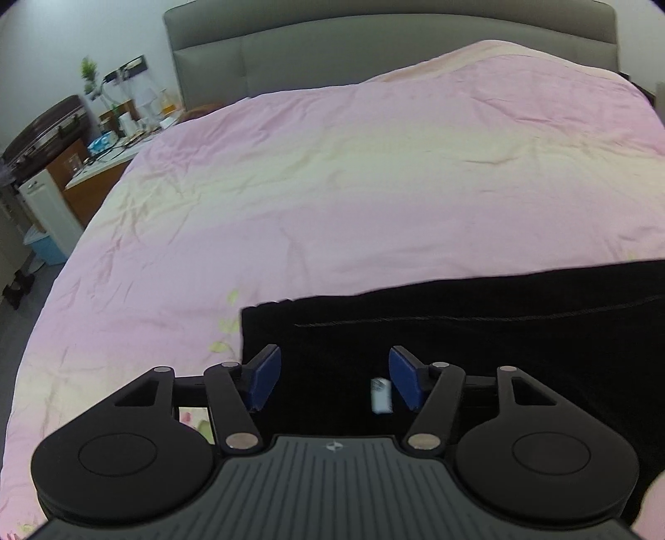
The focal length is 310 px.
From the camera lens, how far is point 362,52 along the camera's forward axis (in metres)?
0.841

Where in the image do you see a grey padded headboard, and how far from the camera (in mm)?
[374, 54], 838 mm

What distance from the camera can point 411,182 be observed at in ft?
1.503

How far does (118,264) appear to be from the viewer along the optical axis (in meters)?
0.434

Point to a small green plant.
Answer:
(89, 75)

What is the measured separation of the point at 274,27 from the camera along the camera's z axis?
836mm

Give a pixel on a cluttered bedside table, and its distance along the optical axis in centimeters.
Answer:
(121,137), 118.7 centimeters

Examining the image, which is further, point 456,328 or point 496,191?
point 496,191

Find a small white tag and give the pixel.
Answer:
[381,395]

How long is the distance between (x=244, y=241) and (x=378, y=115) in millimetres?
426

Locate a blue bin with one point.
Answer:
[44, 245]

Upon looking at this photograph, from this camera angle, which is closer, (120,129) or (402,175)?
(402,175)

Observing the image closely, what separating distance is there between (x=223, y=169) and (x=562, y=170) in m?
0.663

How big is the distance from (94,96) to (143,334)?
1621 millimetres

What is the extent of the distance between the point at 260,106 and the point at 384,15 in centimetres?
58.9

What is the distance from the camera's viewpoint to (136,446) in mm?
51

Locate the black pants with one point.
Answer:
(478, 345)

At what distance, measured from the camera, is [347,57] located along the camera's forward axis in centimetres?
85.6

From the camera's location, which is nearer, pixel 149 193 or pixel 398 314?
pixel 398 314

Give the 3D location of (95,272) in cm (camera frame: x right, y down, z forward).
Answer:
(-40.4, -0.6, 42.8)

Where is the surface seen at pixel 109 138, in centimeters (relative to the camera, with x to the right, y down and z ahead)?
(-109.7, -68.7, 115.2)

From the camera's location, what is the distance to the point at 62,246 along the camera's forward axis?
1.323 meters

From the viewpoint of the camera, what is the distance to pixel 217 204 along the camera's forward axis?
49.5 centimetres
